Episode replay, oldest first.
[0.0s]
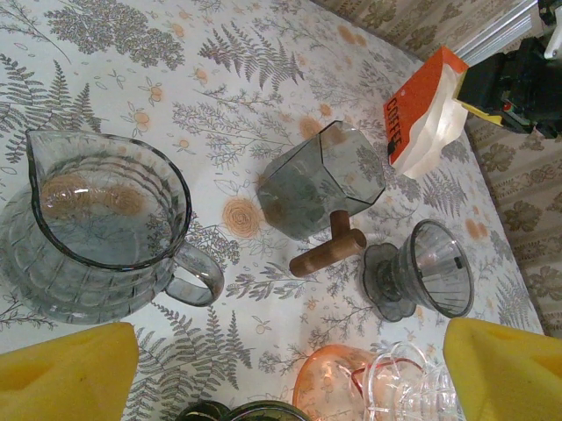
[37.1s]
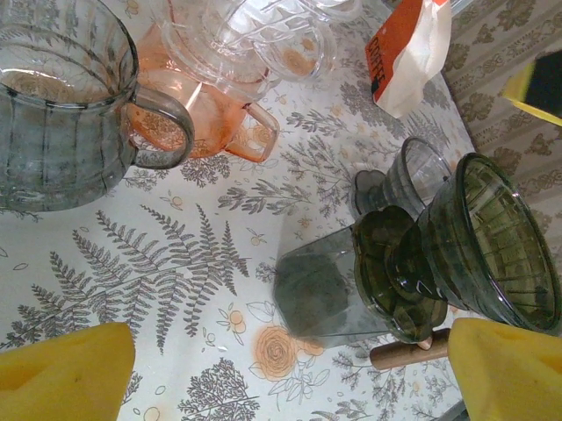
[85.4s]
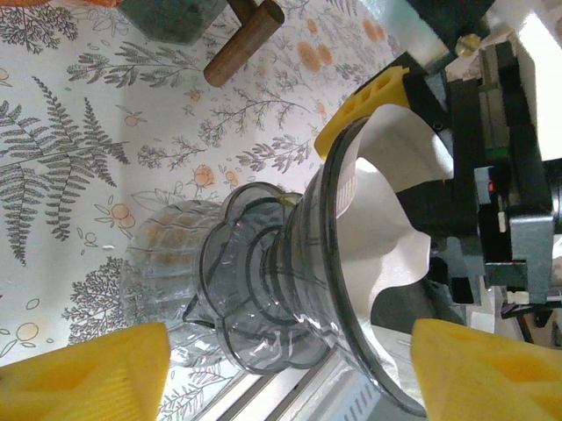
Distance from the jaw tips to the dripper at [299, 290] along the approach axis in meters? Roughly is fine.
0.02 m.
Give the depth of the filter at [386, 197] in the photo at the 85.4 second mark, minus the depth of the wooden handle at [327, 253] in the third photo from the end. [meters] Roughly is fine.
-0.18 m.
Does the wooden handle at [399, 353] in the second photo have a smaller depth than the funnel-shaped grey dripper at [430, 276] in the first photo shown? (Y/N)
Y.
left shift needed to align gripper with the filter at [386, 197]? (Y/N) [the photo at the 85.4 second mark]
N.
